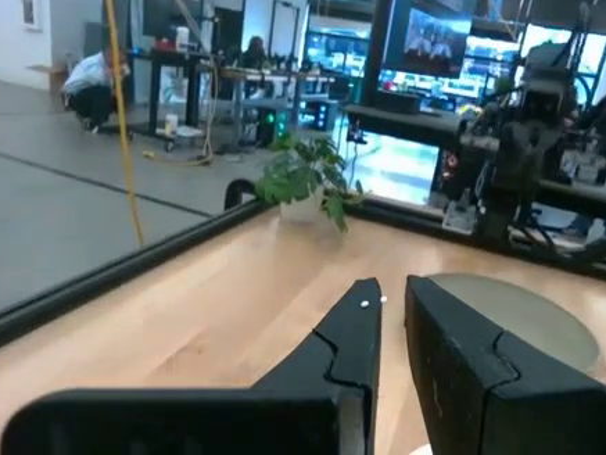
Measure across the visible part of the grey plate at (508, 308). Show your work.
Actual size ≈ 17.4 cm
Edge pixels: (458, 273), (600, 358)
Size in pixels = √((600 − 458)² + (358 − 273)²) = 165 px
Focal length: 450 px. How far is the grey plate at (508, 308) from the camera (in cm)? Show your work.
Depth = focal length × actual size / size in pixels = 450 × 17.4 / 165 = 47.5 cm
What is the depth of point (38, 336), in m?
0.36
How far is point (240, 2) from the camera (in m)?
4.40
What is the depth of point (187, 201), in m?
2.86
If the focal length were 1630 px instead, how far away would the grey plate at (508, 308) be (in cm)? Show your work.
Depth = focal length × actual size / size in pixels = 1630 × 17.4 / 165 = 171.9 cm
